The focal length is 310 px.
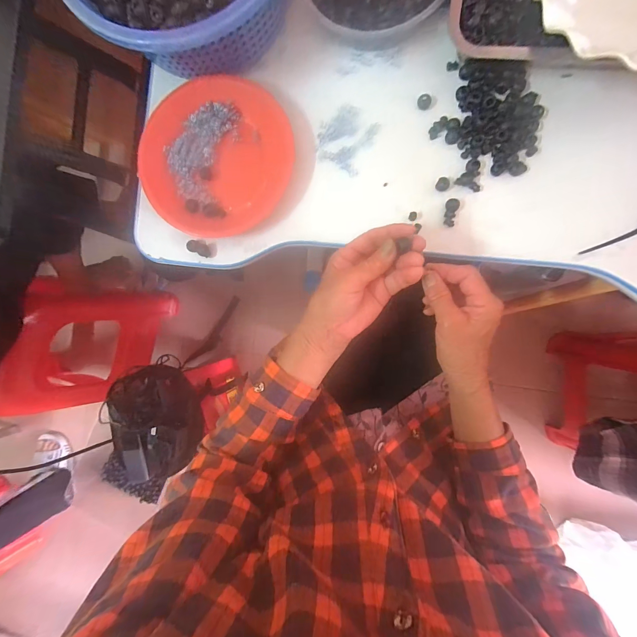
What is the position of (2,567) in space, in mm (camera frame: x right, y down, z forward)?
(-1040, 818, 1017)

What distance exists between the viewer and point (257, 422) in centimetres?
34.5

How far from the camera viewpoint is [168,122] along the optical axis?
0.396m

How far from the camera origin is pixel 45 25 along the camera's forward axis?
441mm

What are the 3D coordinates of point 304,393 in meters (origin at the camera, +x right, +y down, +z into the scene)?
(-0.016, 0.084, 0.348)

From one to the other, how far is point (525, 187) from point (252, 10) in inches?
13.93

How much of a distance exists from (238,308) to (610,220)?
0.940 m

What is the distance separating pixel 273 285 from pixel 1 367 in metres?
0.685

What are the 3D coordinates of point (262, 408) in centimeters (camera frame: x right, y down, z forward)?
(-6.3, 10.0, 34.6)

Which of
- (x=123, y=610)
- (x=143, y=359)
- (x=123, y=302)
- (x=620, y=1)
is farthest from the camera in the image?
(x=143, y=359)

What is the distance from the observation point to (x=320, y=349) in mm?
337

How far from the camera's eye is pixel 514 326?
0.972 metres

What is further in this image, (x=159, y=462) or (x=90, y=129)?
(x=90, y=129)

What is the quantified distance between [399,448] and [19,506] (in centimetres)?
116.7

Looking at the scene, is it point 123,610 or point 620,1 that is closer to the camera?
point 123,610

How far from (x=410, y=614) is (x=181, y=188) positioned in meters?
0.483

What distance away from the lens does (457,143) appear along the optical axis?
37.0 cm

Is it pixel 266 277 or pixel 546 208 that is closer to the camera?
pixel 546 208

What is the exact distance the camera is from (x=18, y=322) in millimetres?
610

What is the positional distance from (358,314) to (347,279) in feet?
0.148

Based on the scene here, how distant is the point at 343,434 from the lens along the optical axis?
376mm

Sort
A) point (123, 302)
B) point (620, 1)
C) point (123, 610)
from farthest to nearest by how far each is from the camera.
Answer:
point (123, 302) → point (620, 1) → point (123, 610)

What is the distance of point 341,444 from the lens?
0.368 m
